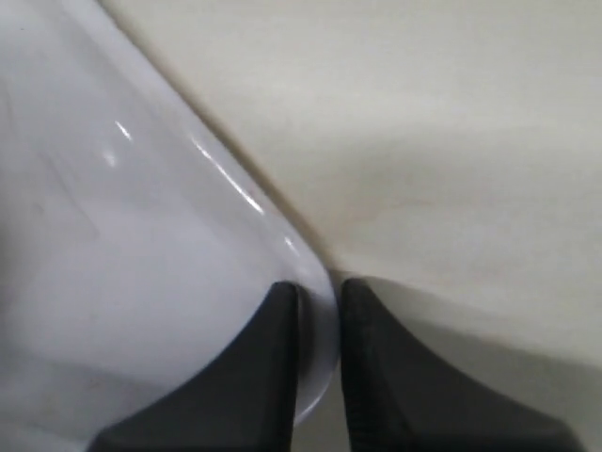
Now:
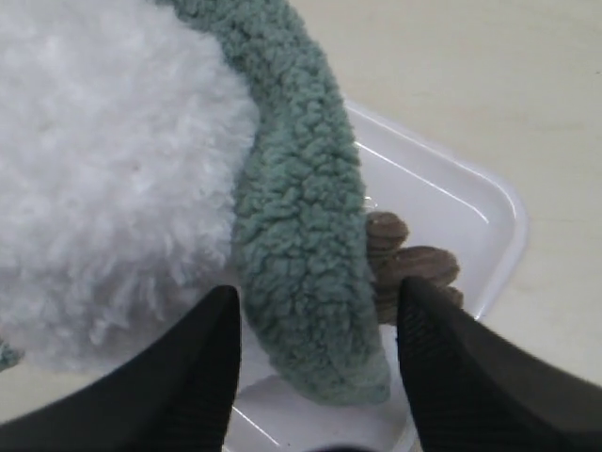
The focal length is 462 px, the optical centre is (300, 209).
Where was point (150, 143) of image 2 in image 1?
out of view
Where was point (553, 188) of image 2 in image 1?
[505, 55]
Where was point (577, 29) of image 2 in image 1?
out of view
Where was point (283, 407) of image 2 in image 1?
out of view
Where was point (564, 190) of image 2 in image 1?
[529, 56]
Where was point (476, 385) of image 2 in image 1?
on the gripper
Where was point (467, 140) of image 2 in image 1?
out of view
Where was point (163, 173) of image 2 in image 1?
out of view
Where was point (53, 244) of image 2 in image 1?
out of view
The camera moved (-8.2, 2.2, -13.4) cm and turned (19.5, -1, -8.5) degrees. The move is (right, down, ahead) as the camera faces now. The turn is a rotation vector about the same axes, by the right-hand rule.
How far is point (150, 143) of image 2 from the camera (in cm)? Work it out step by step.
In image 1: out of view, so can't triangulate
Depth ≈ 11.9 cm
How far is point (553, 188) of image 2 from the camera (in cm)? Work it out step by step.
In image 1: (505, 55)
Lens distortion: small
Corrected for the turn = (505, 55) rotated by (-19.5, 1, 8.5) degrees = (514, 248)
Parallax in y = 248 − 188 = 60 px
Pixels from centre = 248 − 209 = 39 px
Depth = (focal length × move down − pixels from centre × move ahead) ÷ parallax = (462 × 2.2 − 39 × (-13.4)) ÷ 60 = (1016.4 − (-522.6)) ÷ 60 = 1539 ÷ 60 = 25.6 cm
